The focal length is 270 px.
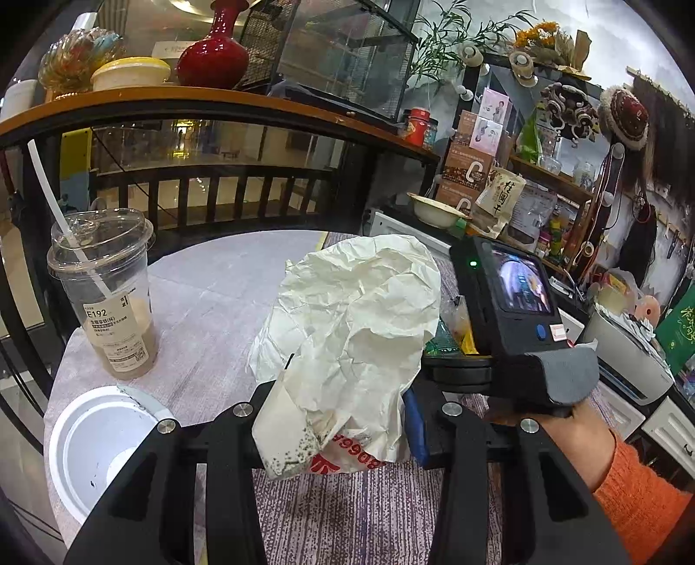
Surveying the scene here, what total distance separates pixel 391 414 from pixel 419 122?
1.08 metres

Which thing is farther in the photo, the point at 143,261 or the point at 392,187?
the point at 392,187

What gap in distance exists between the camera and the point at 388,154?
1265 mm

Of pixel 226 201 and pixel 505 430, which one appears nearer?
pixel 505 430

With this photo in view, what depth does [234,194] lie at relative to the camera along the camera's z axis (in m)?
1.10

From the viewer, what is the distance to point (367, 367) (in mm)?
89

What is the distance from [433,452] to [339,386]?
0.04 m

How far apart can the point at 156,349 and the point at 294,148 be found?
128.5cm

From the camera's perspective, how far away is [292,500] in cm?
13.2

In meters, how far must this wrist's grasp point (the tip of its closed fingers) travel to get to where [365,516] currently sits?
0.12

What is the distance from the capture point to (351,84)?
3.225 ft

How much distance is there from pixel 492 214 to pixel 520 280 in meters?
0.68

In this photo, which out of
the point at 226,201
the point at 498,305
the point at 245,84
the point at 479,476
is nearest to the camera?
the point at 479,476

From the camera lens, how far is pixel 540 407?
0.09m

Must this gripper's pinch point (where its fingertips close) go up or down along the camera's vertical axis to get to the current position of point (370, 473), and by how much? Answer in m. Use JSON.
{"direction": "down", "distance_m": 0.098}

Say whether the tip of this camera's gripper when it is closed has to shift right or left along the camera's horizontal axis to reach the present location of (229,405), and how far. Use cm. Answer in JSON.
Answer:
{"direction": "left", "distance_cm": 9.4}

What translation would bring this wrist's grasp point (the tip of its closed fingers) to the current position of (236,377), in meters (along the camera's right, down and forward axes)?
(-0.097, 0.040, 0.079)

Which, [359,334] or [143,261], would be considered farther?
[143,261]

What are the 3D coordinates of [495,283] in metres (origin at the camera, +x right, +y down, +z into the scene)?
(0.084, -0.005, 0.137)

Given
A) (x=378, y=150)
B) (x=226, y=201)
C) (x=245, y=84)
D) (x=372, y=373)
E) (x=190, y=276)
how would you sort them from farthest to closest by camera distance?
(x=378, y=150)
(x=226, y=201)
(x=245, y=84)
(x=190, y=276)
(x=372, y=373)

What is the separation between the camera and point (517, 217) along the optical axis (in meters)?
0.78

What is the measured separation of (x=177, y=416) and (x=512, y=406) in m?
0.22

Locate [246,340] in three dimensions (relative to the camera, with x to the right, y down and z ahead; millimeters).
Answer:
(-102, 48, 251)

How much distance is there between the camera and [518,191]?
23.52 inches

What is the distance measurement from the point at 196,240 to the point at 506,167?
123.9 cm

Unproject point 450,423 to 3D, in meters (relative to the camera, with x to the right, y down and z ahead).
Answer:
(0.031, 0.040, 0.071)

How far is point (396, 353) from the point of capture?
0.09 metres
